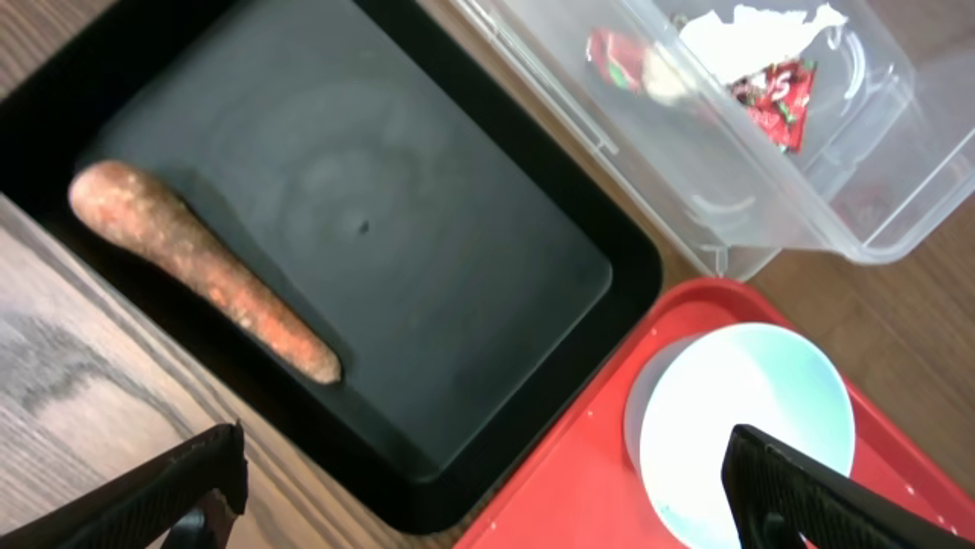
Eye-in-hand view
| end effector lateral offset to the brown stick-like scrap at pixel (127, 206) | 0.158 m to the left |
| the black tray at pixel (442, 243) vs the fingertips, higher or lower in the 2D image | higher |
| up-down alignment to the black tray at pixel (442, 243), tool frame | 0.030 m down |
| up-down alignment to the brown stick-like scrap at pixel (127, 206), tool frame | 0.005 m up |
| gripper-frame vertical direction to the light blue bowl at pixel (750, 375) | down |
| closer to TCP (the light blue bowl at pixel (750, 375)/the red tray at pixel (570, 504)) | the red tray |
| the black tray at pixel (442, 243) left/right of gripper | left |
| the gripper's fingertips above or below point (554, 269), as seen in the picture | below |
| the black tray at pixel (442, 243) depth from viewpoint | 0.268 m |
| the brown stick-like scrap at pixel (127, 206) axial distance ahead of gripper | 0.135 m |
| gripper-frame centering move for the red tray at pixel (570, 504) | 0.048 m to the right, 0.168 m down |
